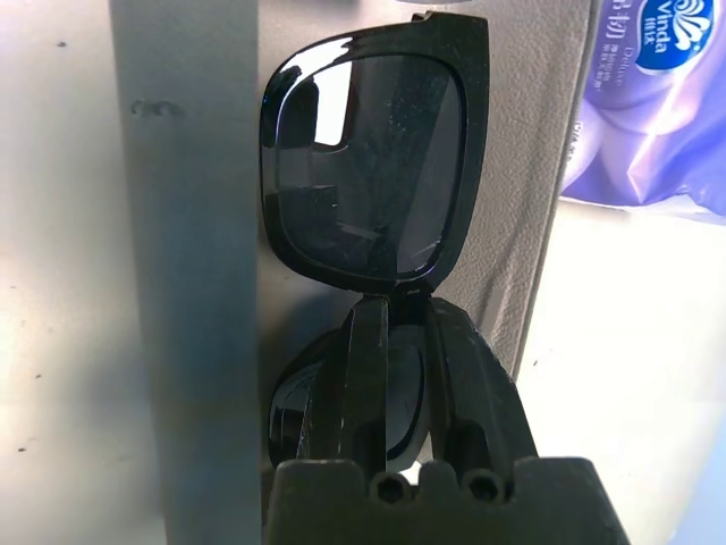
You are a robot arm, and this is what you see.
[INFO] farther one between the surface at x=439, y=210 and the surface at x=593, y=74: the surface at x=593, y=74
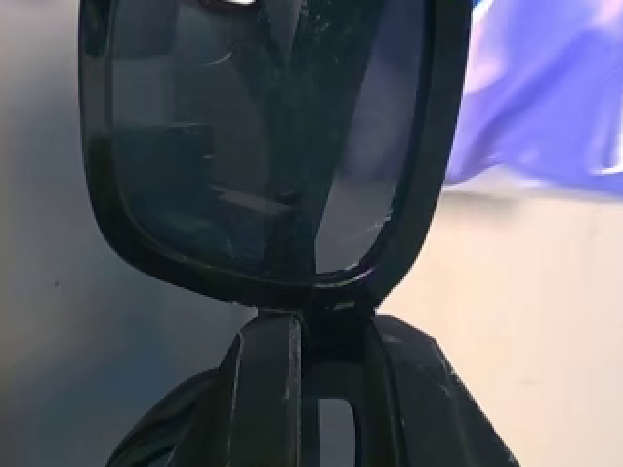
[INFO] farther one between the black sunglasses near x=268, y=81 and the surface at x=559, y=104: the surface at x=559, y=104
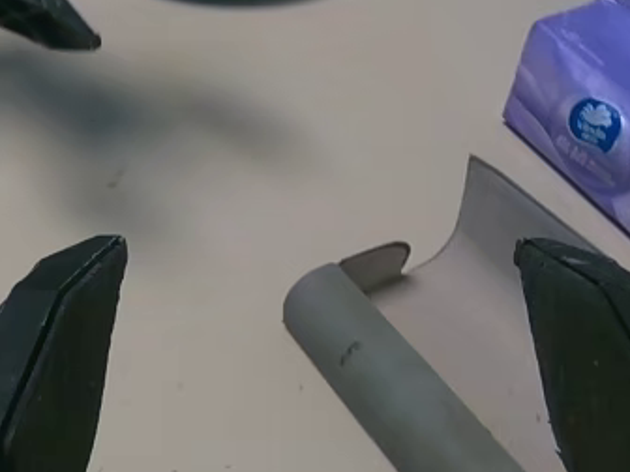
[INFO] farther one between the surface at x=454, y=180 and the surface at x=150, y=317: the surface at x=454, y=180
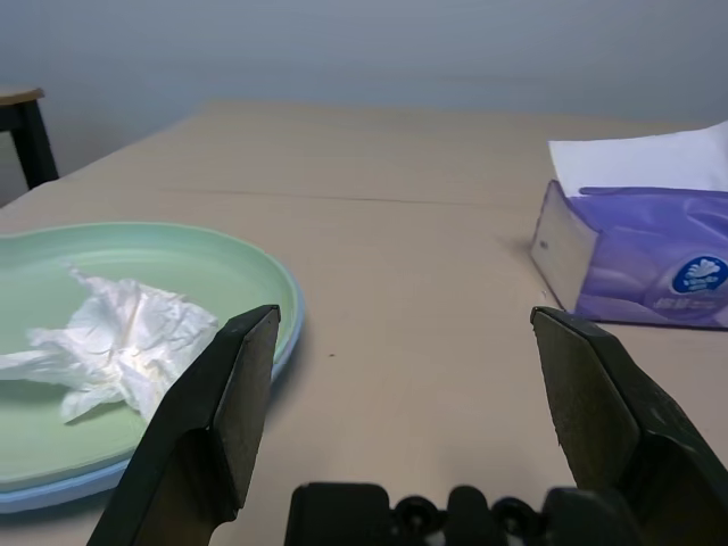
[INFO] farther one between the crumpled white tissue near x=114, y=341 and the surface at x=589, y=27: the surface at x=589, y=27
